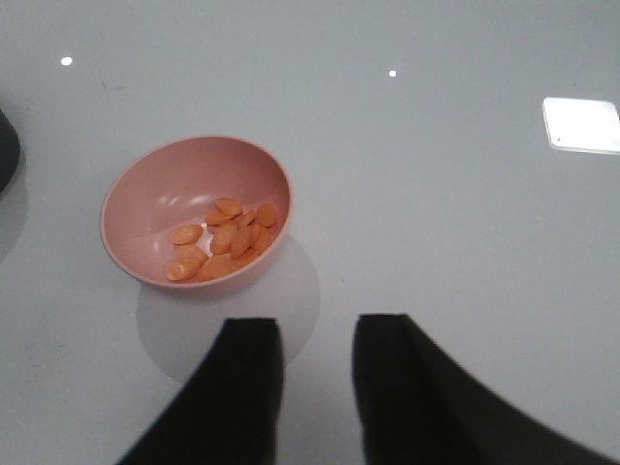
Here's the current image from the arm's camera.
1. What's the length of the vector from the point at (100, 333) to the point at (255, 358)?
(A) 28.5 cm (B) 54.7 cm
A
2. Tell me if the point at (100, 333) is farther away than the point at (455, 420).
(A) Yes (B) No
A
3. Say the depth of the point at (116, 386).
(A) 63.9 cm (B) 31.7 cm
B
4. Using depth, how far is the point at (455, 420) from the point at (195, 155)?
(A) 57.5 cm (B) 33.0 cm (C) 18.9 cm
B
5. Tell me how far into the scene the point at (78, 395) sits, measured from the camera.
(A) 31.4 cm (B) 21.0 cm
A
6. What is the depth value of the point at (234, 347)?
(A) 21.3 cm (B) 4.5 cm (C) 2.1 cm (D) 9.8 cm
D
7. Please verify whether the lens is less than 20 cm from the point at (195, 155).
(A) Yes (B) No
B
